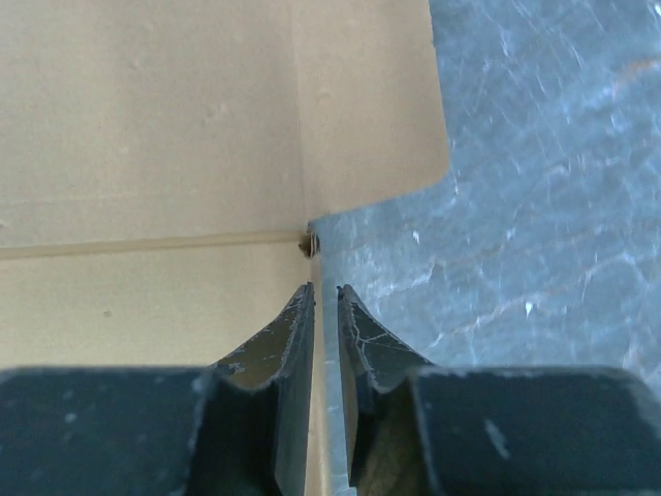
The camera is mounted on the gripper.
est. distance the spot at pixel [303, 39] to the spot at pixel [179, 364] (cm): 17.6
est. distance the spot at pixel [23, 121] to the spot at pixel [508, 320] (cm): 26.0
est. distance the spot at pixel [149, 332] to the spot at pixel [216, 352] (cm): 3.7
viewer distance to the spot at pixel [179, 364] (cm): 21.9
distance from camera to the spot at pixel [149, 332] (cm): 21.6
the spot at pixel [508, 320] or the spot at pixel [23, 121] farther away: spot at pixel [508, 320]
